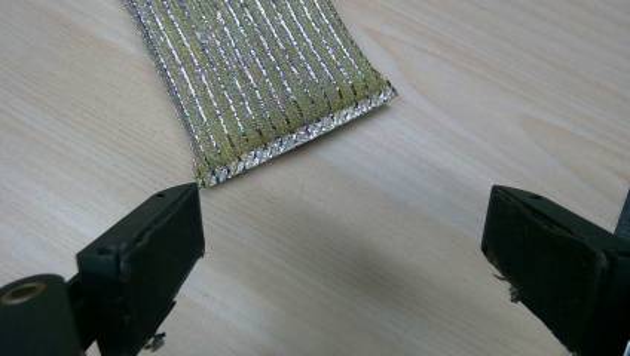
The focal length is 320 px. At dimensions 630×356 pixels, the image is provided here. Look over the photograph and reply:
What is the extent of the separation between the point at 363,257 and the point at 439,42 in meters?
0.115

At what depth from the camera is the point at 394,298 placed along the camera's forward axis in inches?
5.37

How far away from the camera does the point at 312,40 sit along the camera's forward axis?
15.8cm

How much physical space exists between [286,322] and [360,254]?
0.138ft

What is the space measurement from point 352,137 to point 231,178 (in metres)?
0.059

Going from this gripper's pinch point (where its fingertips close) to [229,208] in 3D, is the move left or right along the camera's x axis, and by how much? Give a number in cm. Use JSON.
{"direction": "left", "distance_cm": 4.6}

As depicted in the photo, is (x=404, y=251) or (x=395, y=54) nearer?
(x=404, y=251)

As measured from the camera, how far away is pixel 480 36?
16.6cm

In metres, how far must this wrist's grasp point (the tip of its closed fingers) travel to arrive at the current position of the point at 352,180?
0.036

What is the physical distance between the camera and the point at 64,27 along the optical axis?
160mm

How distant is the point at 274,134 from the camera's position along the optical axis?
14.3 centimetres

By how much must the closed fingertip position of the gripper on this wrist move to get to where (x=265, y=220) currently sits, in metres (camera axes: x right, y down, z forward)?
(-0.030, 0.012, 0.030)

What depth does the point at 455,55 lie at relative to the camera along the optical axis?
6.43 inches

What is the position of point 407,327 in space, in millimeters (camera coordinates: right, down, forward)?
(39, 62, 134)

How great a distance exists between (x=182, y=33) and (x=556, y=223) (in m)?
0.167

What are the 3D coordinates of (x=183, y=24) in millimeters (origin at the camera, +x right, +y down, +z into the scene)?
(-64, -76, 158)

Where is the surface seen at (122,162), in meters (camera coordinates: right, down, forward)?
(-0.087, -0.007, 0.146)

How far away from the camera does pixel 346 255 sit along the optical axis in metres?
0.140

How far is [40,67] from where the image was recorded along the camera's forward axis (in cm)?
15.5

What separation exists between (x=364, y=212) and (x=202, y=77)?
0.322 ft

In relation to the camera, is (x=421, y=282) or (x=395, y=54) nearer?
(x=421, y=282)

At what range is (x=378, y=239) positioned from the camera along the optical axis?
14.2 centimetres

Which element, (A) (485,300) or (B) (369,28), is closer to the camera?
(A) (485,300)

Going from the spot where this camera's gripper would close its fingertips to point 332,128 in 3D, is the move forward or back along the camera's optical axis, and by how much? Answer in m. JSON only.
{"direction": "forward", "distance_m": 0.033}
